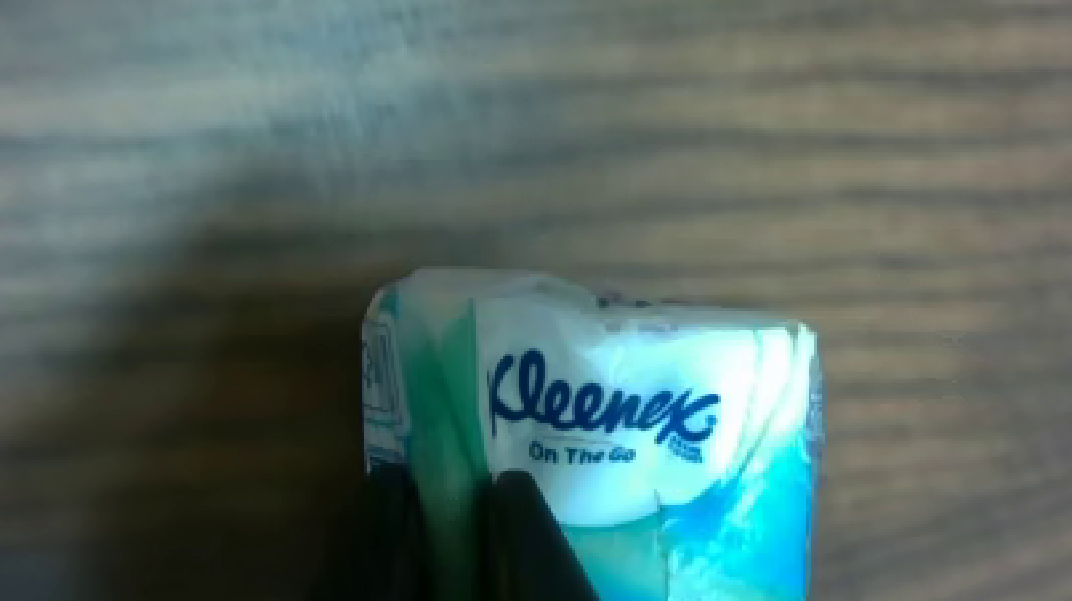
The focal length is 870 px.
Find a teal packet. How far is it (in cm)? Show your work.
Position in the image: (642, 400)
Opposite edges: (412, 472), (816, 477)
Size in the image = sqrt((816 - 412)^2 + (477 - 472)^2) = 404 px
Physical size ≈ 4.3 cm
Depth = focal length * physical size / size in the image = 870 * 4.3 / 404 = 9.3 cm
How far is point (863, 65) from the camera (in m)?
0.125
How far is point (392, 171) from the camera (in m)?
0.112
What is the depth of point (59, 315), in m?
0.103
